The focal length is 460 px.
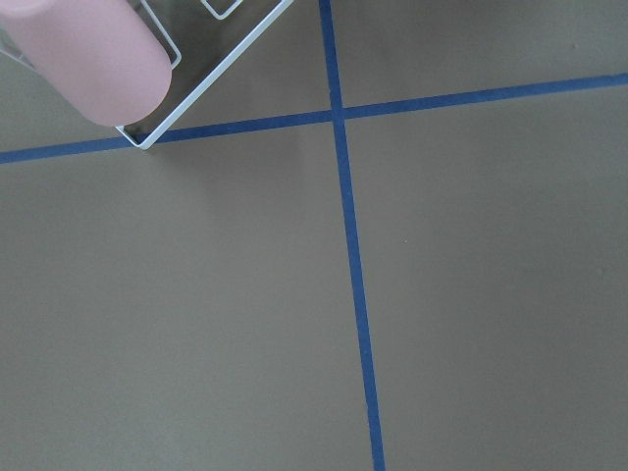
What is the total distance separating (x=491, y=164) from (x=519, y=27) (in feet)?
0.386

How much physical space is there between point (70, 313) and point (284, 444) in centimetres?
21.8

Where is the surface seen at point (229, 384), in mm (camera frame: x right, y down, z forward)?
(-74, 126, 395)

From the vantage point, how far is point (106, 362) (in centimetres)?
39.8

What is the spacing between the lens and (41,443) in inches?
15.74

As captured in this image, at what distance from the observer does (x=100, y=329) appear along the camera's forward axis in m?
0.397

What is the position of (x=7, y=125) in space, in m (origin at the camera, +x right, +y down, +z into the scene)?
(-0.269, -0.099, 0.398)

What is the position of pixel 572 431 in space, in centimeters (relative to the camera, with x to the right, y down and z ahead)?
(22.0, 16.5, 38.7)

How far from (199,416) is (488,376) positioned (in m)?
0.250

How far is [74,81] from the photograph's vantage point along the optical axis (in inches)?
11.20

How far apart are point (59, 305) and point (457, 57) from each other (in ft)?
1.327

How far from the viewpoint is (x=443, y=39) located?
38.7 cm

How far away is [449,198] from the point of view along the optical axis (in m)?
0.388

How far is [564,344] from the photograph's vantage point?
387mm

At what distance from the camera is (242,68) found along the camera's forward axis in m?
0.392

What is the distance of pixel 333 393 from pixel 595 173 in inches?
11.44

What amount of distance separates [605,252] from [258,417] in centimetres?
32.7

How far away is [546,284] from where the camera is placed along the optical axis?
386 millimetres
